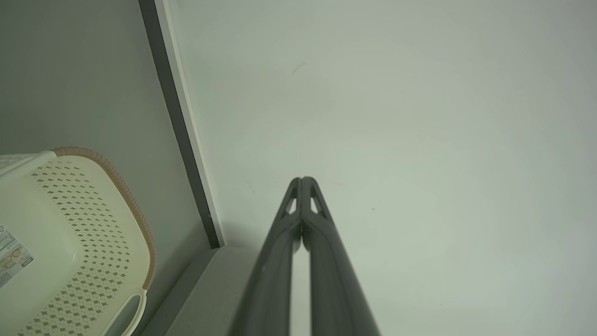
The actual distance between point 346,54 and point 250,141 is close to 31.5 centimeters.
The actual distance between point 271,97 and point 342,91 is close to 17.4 centimeters.
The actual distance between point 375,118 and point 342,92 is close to 9.4 centimeters.
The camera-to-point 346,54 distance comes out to 46.9 centimeters.
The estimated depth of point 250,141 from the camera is 61.7 centimeters.
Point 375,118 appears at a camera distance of 50.3 centimeters.
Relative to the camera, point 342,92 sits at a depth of 50.4 centimeters.
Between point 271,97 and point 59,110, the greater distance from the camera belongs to point 271,97.
